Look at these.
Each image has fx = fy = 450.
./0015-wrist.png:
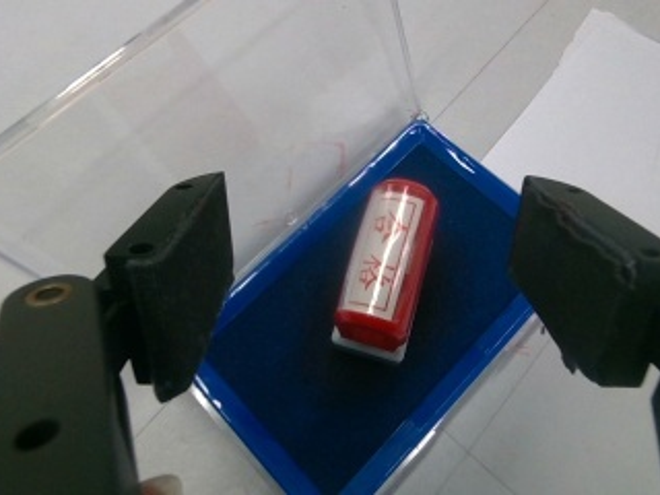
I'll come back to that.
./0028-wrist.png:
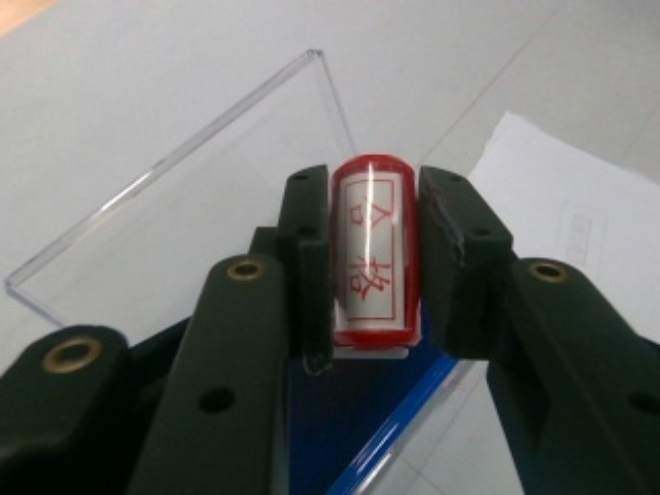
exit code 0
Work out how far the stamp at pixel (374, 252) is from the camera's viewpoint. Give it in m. 0.104 meters
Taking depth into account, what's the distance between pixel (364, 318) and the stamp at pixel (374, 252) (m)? 0.015 meters
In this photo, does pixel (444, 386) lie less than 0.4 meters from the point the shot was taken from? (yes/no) Yes
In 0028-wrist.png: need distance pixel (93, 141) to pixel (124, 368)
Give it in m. 0.258 meters
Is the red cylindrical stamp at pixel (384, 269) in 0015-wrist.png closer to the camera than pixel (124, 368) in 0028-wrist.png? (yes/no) No
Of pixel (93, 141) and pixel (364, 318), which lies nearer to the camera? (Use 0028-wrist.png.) Pixel (364, 318)
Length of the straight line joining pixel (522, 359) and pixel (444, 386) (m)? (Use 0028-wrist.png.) 0.141 meters
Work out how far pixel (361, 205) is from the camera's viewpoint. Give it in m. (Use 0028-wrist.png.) 0.107 meters
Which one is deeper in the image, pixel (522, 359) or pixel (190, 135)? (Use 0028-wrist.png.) Pixel (190, 135)
